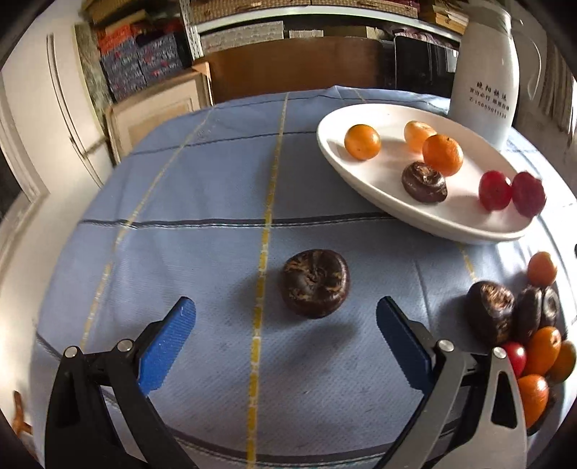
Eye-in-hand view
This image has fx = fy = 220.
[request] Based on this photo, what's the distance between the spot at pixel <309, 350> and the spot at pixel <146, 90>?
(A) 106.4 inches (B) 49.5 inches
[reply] (B)
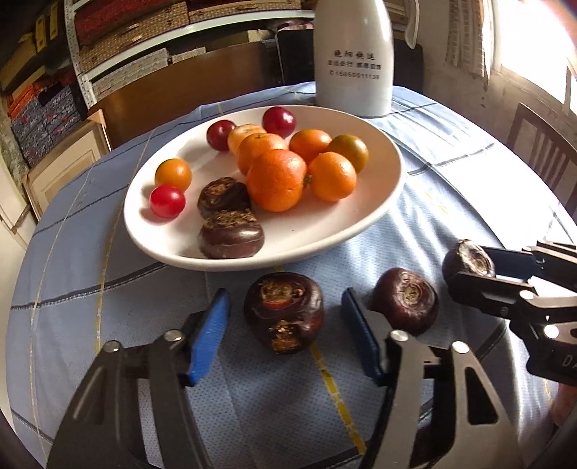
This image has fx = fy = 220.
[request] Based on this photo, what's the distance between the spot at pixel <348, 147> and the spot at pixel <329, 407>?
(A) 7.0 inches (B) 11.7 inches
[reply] (A)
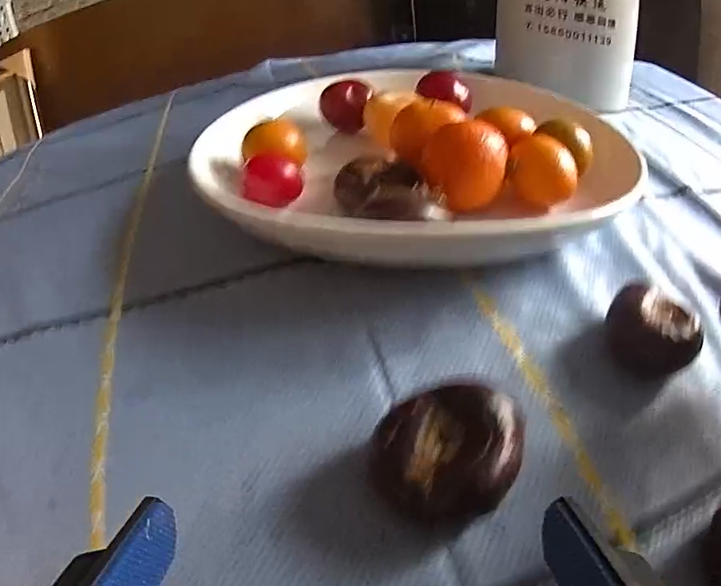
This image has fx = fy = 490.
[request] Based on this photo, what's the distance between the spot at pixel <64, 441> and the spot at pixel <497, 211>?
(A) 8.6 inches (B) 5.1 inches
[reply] (A)
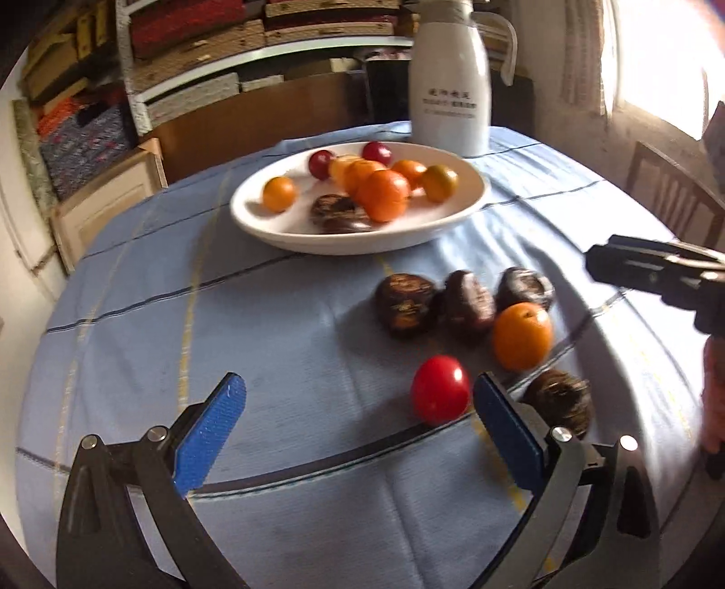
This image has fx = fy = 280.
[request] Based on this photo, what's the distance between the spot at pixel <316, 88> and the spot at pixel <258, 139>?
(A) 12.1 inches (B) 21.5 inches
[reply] (A)
